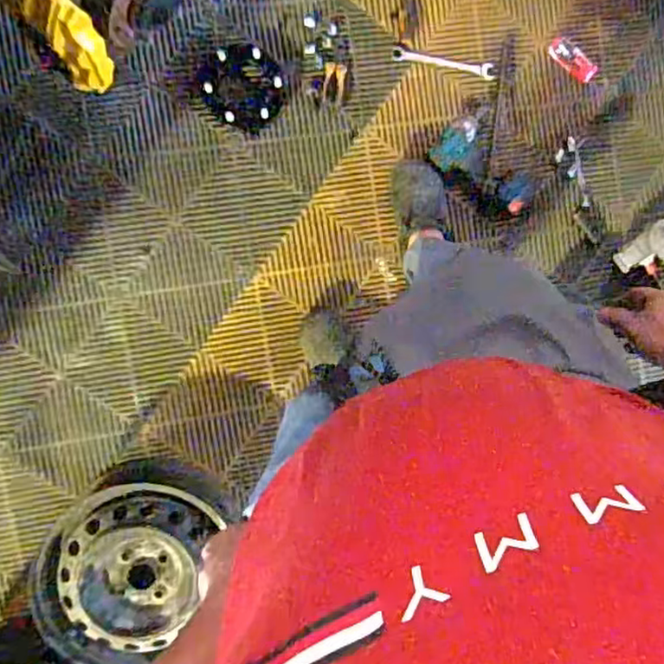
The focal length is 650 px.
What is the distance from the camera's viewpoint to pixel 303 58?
1384 mm

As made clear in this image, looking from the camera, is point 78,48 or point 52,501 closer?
point 78,48

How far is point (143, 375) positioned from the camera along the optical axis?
144.8 centimetres

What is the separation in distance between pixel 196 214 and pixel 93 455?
550 millimetres

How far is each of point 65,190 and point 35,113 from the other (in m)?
0.154

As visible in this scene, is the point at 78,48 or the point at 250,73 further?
the point at 250,73

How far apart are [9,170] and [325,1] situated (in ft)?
2.406

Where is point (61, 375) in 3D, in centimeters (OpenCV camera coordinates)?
(-55.0, 8.5, 143.5)

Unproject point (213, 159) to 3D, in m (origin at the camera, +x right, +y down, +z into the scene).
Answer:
(-0.242, -0.362, 1.386)

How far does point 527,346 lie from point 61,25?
0.790m

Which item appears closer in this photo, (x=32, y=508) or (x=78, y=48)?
(x=78, y=48)

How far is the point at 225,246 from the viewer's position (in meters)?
1.418

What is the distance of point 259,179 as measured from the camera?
55.26 inches

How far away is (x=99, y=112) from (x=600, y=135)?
3.540ft

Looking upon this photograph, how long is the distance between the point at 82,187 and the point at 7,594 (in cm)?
87.0

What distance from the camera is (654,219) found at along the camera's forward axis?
137.5 centimetres

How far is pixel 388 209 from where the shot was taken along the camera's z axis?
1414 millimetres

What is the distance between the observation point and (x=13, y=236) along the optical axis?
4.542 ft

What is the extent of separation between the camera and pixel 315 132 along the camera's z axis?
4.593ft

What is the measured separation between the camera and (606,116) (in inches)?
55.54

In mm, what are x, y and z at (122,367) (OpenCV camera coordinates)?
(-433, 71, 1443)
